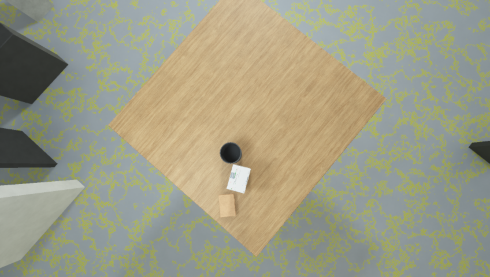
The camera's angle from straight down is 6°.
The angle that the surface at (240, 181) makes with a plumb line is 90°.
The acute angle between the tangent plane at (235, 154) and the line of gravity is 90°.
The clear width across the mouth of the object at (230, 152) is 0.08 meters.
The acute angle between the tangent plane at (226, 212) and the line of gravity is 90°.
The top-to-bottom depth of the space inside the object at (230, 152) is 0.11 meters.
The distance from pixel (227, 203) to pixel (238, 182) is 0.21 meters.
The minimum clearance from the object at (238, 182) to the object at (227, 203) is 0.03 meters.
